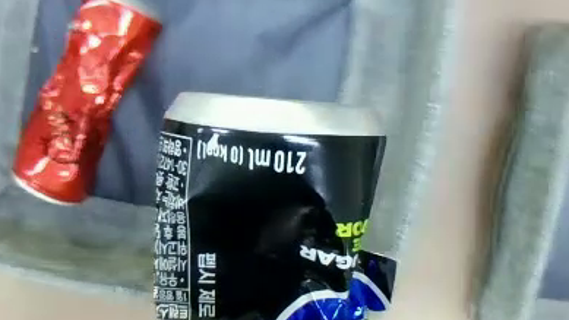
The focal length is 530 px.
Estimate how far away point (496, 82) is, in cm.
32.5
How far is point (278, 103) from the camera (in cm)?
10.4
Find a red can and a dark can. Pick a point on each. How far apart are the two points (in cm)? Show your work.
Red can: at (113, 29), depth ≈ 27.5 cm
Dark can: at (265, 181), depth ≈ 10.2 cm
Offset across the image ≈ 12.3 cm
Depth offset = 27.5 - 10.2 = 17.3 cm
Total distance = √(offset across the image² + depth offset²) = √(12.3² + 17.3²) = 21.2 cm
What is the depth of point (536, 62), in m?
0.300
